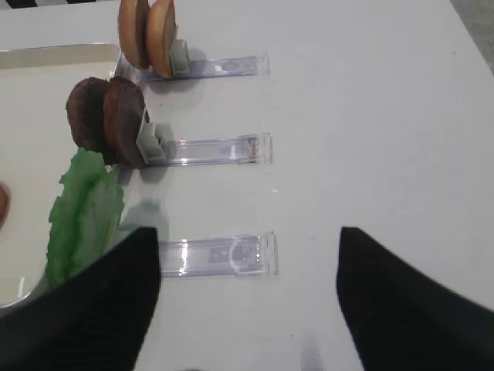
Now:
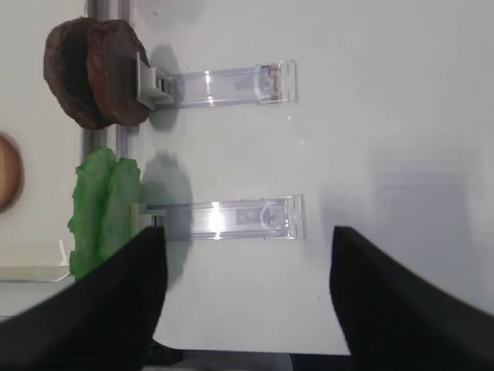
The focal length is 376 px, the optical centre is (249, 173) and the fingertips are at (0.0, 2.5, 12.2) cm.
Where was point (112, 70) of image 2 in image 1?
[123, 109]
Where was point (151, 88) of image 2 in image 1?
[150, 136]
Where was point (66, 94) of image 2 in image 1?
[80, 122]
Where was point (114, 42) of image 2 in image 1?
[129, 92]
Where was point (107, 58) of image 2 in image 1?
[122, 97]
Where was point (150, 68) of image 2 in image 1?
[152, 123]
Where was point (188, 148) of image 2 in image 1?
[172, 198]
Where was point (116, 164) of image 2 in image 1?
[98, 177]
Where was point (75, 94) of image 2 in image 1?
[86, 124]
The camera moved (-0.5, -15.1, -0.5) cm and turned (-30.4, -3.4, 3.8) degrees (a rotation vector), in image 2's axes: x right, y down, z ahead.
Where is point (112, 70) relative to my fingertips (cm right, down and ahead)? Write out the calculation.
In image 1: (123, 109)
Lens distortion: small
With the camera's turn undone = (123, 109) rotated by (30.4, 3.4, -3.8) degrees = (104, -127)
Parallax in y = -127 - 70 = -197 px
Pixels from centre = -127 - 173 = -300 px
Depth = (focal length * move down - pixels from centre * move ahead) / parallax = (376 * (-15.1) - (-300) * (-0.5)) / (-197) = (-5677.6 - 150) / (-197) = -5827.6 / (-197) = 29.6 cm
Right of the camera = (x - centre x) * depth / focal length = (112 - 249) * 29.6 / 376 = -10.8 cm
Down from the camera = (y - centre y) * depth / focal length = (70 - 173) * 29.6 / 376 = -8.1 cm
From the fingertips = (right, down, depth) - fingertips = (-10.8, -8.1, 29.6) - (0.0, 2.5, 12.2) = (-10.8, -10.6, 17.4) cm
If I closed now, would that point be between the fingertips? no
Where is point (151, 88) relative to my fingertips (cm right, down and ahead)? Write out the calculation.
In image 1: (150, 136)
Lens distortion: small
With the camera's turn undone = (150, 136) rotated by (30.4, 3.4, -3.8) degrees = (145, -89)
Parallax in y = -89 - 88 = -177 px
Pixels from centre = -89 - 173 = -262 px
Depth = (focal length * move down - pixels from centre * move ahead) / parallax = (376 * (-15.1) - (-262) * (-0.5)) / (-177) = (-5677.6 - 131) / (-177) = -5808.6 / (-177) = 32.8 cm
Right of the camera = (x - centre x) * depth / focal length = (151 - 249) * 32.8 / 376 = -8.5 cm
Down from the camera = (y - centre y) * depth / focal length = (88 - 173) * 32.8 / 376 = -7.4 cm
From the fingertips = (right, down, depth) - fingertips = (-8.5, -7.4, 32.8) - (0.0, 2.5, 12.2) = (-8.5, -9.9, 20.6) cm
If I closed now, would that point be between the fingertips? no
